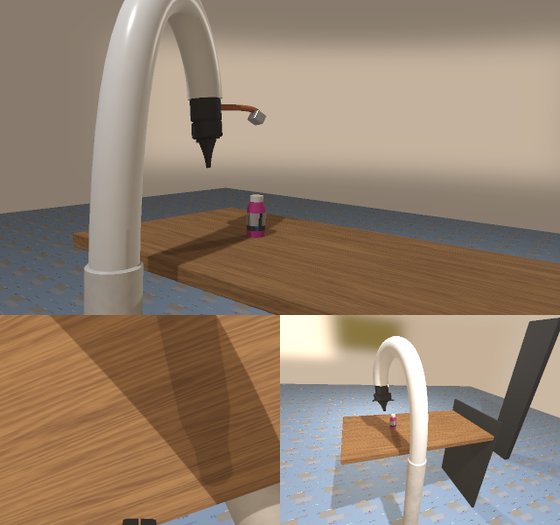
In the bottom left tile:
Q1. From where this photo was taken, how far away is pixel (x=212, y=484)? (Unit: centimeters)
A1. 36.0

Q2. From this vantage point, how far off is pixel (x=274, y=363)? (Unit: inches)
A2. 11.5

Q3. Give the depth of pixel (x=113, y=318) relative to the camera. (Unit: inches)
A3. 10.1

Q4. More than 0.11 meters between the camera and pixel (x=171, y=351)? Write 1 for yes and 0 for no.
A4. 1

